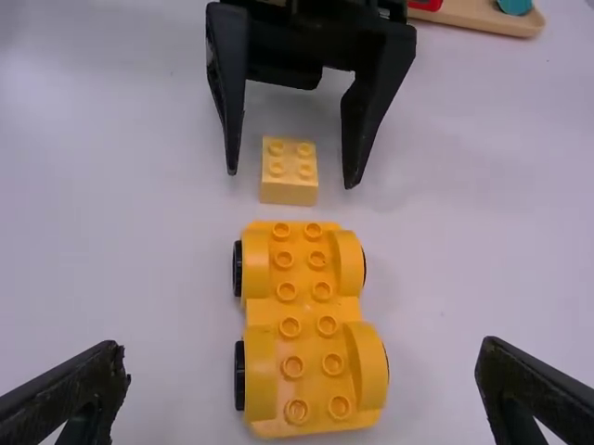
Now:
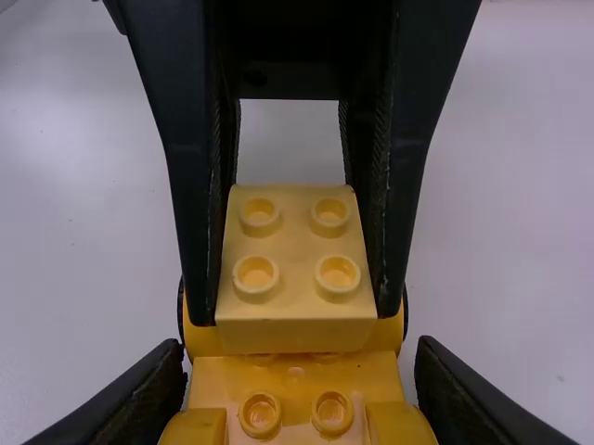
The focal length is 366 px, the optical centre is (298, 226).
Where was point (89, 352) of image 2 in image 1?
[165, 293]
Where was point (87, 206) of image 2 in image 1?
[141, 188]
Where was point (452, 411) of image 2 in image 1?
on the gripper
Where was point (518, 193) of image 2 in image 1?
[440, 208]
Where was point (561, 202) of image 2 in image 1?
[465, 217]
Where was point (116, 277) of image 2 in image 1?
[174, 244]
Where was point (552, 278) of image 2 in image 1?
[450, 266]
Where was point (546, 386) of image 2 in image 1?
[435, 325]
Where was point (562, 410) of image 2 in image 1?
[440, 337]
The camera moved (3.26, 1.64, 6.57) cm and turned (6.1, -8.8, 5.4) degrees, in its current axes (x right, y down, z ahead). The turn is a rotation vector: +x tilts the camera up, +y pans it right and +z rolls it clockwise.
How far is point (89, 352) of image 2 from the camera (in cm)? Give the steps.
Same point in image 1: (165, 293)
Lens distortion: small
Corrected for the turn = (165, 293) rotated by (-6.1, 8.8, -5.4) degrees = (232, 340)
Shift in x = 232 - 89 = 143 px
Pixels from centre = 232 - 298 = -66 px
Depth = (focal length * move right - pixels from centre * move ahead) / shift = (366 * 3.26 - (-66) * 6.57) / 143 = (1193.16 - (-433.62)) / 143 = 1626.78 / 143 = 11.4 cm
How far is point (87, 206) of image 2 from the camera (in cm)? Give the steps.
Same point in image 1: (141, 188)
Lens distortion: small
Corrected for the turn = (141, 188) rotated by (-6.1, 8.8, -5.4) degrees = (203, 240)
Shift in x = 203 - 87 = 116 px
Pixels from centre = 203 - 298 = -95 px
Depth = (focal length * move right - pixels from centre * move ahead) / shift = (366 * 3.26 - (-95) * 6.57) / 116 = (1193.16 - (-624.15)) / 116 = 1817.31 / 116 = 15.7 cm
